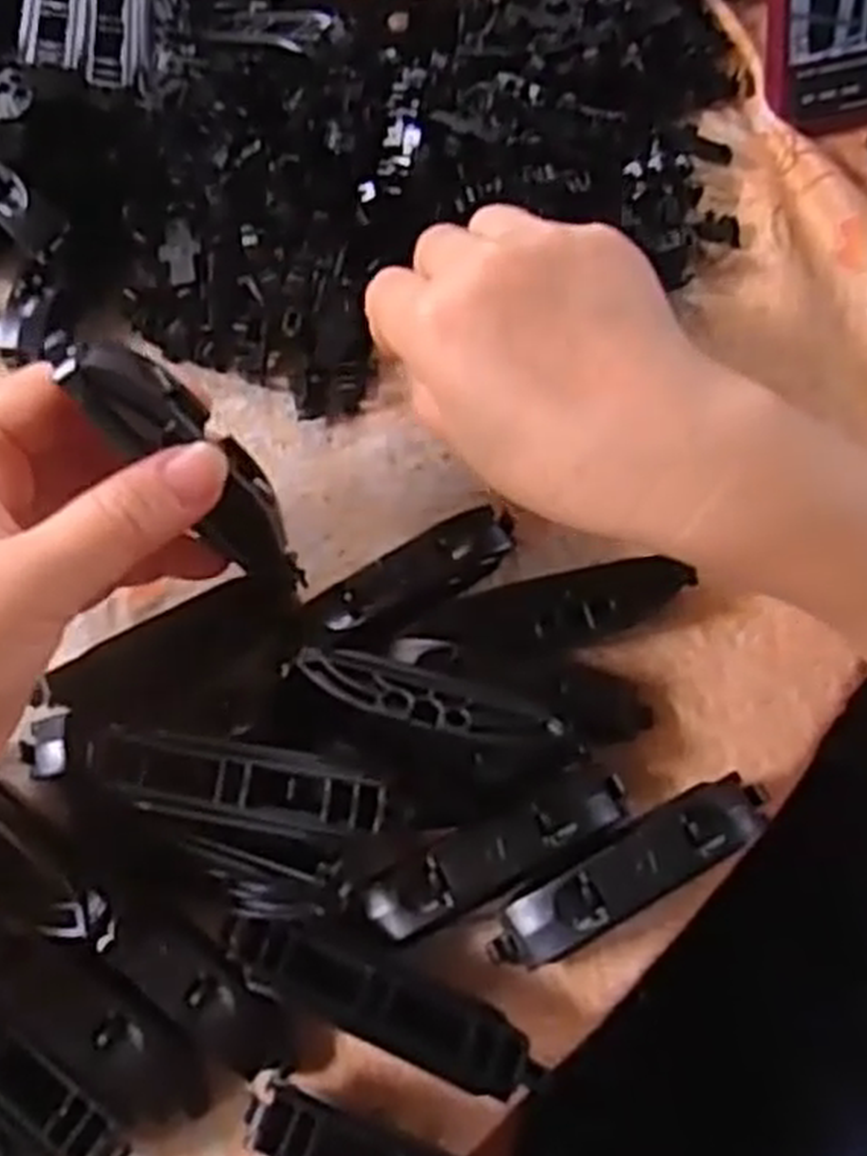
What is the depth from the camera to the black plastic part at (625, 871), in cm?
27.3
